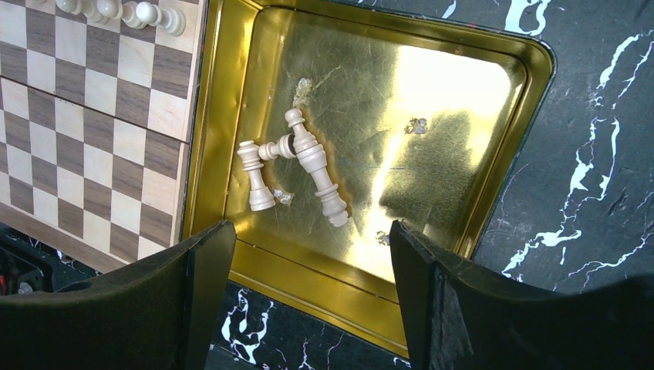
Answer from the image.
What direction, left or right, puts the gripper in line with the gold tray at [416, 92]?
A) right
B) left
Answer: A
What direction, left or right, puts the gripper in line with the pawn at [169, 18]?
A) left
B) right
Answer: A
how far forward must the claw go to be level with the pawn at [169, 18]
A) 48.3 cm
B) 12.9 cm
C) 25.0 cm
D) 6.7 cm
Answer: B
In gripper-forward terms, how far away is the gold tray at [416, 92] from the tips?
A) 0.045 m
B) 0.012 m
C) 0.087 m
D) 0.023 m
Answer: C
